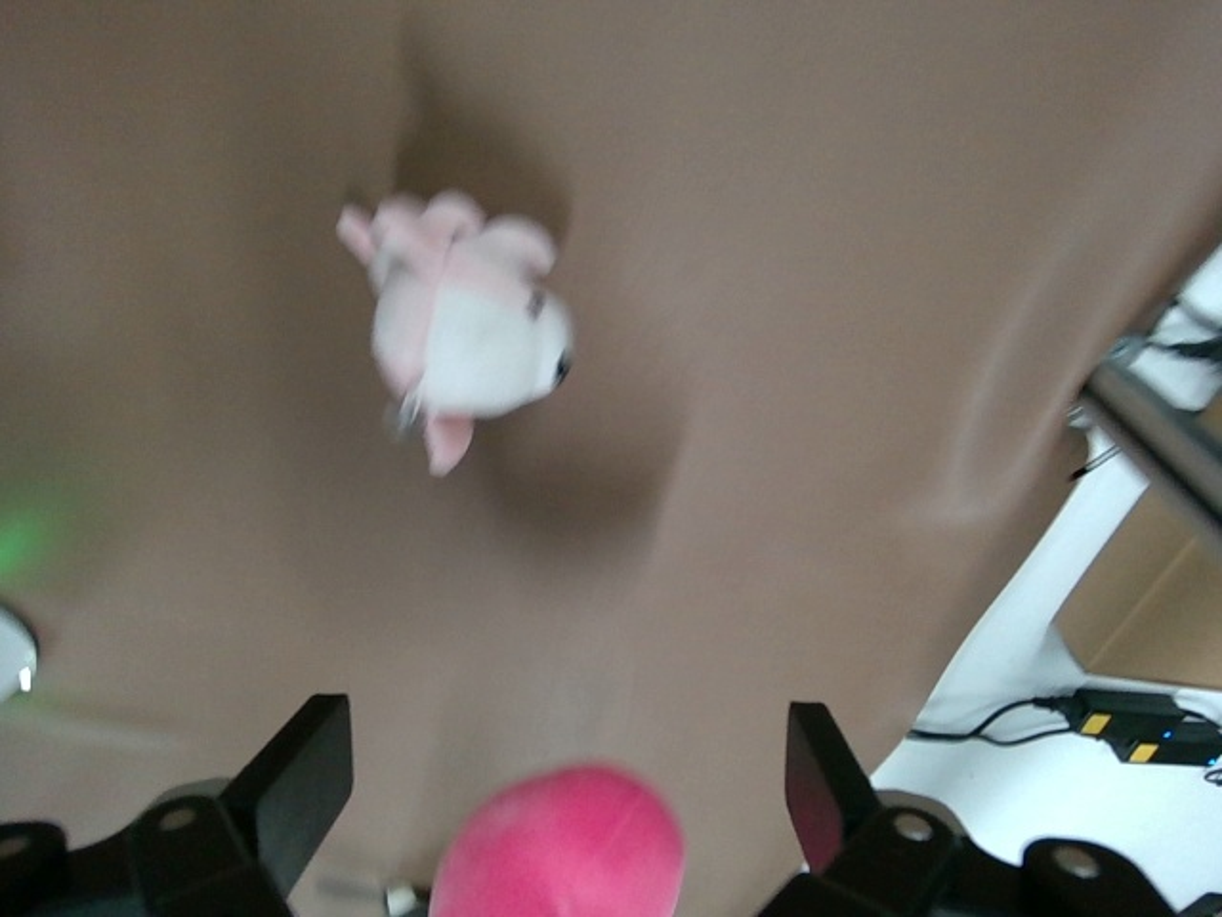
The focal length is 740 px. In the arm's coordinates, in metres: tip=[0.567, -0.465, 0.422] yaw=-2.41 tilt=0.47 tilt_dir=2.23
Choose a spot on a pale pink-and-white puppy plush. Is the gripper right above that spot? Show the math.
Pale pink-and-white puppy plush: pixel (463, 325)
Where the gripper would land: (620, 236)
Offset right in the image ≈ -0.083 m
Offset up in the image ≈ -0.009 m
Image right, in the arm's axes = (cos(yaw), sin(yaw)) = (cos(-2.41), sin(-2.41)) = (-0.744, -0.668)
Image up, in the arm's axes = (-sin(yaw), cos(yaw)) = (0.668, -0.744)
Move = offset right × image right + offset up × image up = -0.083 × (-0.744, -0.668) + (-0.009) × (0.668, -0.744) = (0.056, 0.062) m
Goal = tip + move = (0.567, -0.465) + (0.056, 0.062) = (0.623, -0.403) m
Distance to move = √(0.056² + 0.062²) = 0.084 m
Lined up (within 0.02 m)? 0.084 ≥ 0.02, so no
